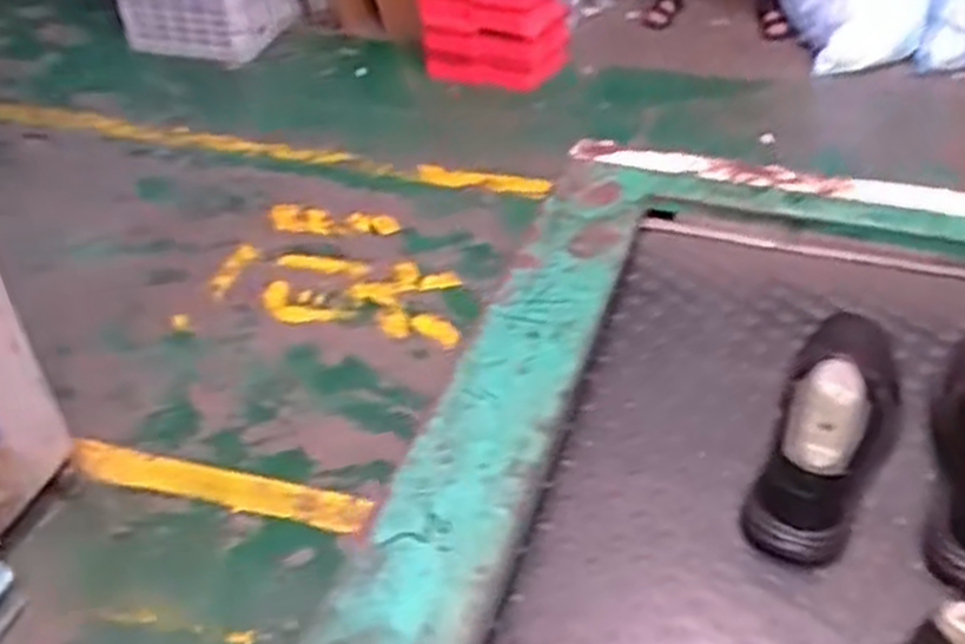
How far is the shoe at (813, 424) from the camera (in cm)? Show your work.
Edges: (871, 318), (786, 561)
Actual size parallel to the image plane: about 22.3 cm
Size in the image = sqrt((871 - 786)^2 + (561 - 318)^2) = 257 px
Focal length: about 940 px
Distance from the camera = focal length * actual size / size in the image = 940 * 22.3 / 257 = 81.6 cm
